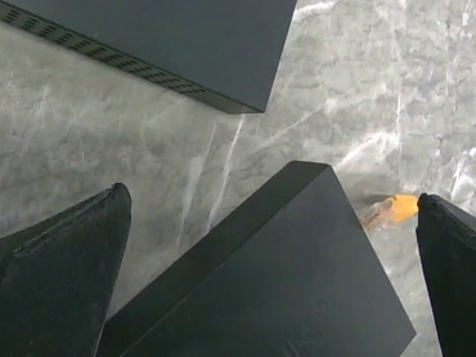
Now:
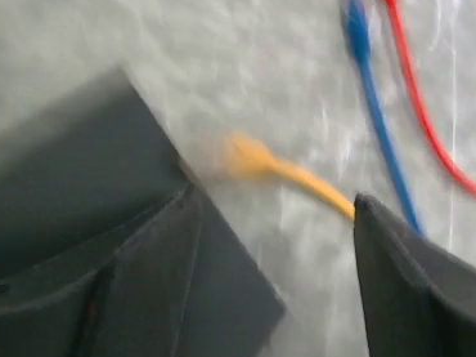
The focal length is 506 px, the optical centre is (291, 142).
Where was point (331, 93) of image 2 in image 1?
out of view
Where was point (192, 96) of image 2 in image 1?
[414, 89]
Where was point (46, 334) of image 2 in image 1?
on the gripper
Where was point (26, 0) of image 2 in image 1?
[335, 15]
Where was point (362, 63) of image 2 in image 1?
out of view
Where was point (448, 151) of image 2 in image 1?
out of view
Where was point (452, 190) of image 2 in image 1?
out of view
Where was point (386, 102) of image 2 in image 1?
out of view
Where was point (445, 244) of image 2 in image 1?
out of view
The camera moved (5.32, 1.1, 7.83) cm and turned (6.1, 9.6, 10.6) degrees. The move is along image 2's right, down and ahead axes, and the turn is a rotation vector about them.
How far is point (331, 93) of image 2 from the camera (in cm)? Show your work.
Same point in image 1: out of view, so can't triangulate
Depth ≈ 25.0 cm
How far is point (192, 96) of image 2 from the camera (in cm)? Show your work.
Same point in image 1: (414, 89)
Lens distortion: small
With the camera's turn undone = (414, 89) rotated by (-6.1, -9.6, -10.6) degrees = (320, 130)
Parallax in x = 320 − 192 = 128 px
Pixels from centre = 320 − 291 = 29 px
Depth = (focal length × move right − pixels from centre × move ahead) ÷ parallax = (506 × 5.32 − 29 × 7.83) ÷ 128 = (2691.92 − 227.07) ÷ 128 = 2464.85 ÷ 128 = 19.3 cm
